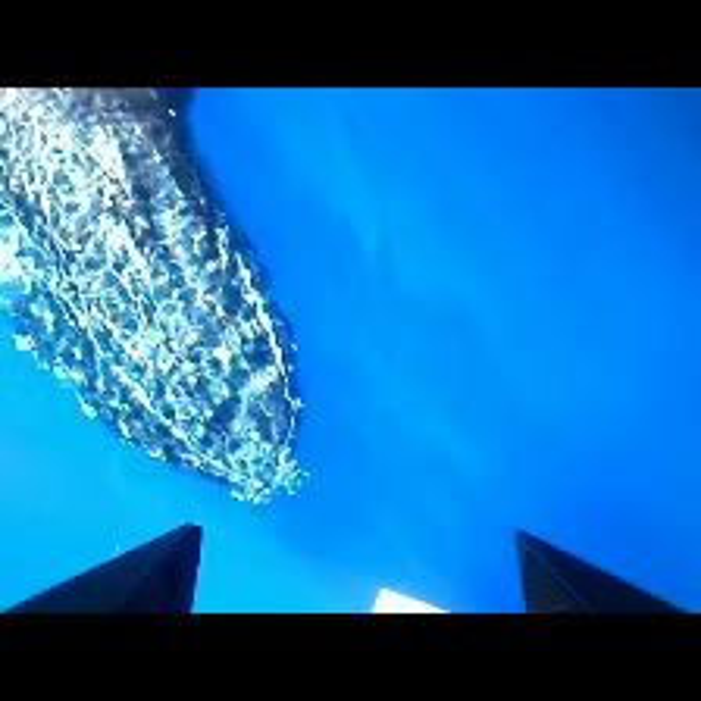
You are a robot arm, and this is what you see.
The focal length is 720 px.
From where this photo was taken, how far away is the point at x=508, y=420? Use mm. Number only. 445
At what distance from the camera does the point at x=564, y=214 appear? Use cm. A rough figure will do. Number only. 45
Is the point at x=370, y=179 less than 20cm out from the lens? No.
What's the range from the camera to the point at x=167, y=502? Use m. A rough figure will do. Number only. 0.39
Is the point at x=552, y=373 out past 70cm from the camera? No.
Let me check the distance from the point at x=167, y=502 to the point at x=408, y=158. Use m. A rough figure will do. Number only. 0.24
